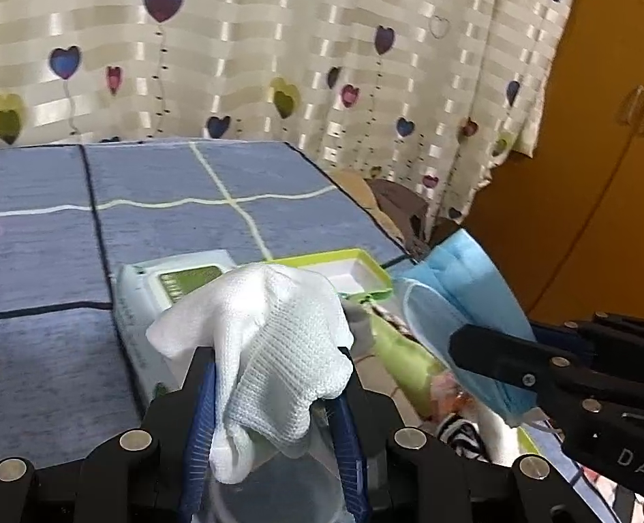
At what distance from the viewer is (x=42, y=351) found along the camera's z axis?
257 millimetres

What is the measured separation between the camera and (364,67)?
81.1 centimetres

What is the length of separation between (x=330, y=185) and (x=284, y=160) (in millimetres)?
89

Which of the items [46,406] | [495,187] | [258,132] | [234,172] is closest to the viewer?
[46,406]

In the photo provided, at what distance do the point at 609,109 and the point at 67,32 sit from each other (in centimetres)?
109.2

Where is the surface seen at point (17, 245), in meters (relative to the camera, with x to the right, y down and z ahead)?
(-0.290, -0.014, 0.325)

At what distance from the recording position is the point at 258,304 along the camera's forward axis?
116 millimetres

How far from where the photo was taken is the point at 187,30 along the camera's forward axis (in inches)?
21.94

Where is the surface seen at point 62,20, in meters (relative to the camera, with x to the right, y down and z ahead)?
(-0.329, -0.319, 0.404)

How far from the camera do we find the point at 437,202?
1.098 meters

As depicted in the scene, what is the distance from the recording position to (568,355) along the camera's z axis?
0.453 feet

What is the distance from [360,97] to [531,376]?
0.817 m

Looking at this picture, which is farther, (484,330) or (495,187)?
(495,187)

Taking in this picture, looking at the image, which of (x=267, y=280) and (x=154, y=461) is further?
(x=267, y=280)

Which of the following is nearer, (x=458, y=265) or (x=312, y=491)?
(x=458, y=265)

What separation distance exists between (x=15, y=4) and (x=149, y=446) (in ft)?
1.900

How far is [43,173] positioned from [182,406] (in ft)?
1.562

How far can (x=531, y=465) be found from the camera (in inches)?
2.80

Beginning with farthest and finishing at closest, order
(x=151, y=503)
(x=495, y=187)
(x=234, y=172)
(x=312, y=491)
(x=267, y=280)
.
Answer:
1. (x=495, y=187)
2. (x=234, y=172)
3. (x=312, y=491)
4. (x=267, y=280)
5. (x=151, y=503)

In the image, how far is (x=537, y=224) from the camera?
99.7 cm

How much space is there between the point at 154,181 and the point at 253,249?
165 mm

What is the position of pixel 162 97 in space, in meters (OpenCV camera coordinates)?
(-0.261, -0.277, 0.626)

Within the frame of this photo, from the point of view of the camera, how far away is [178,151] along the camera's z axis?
0.565 metres
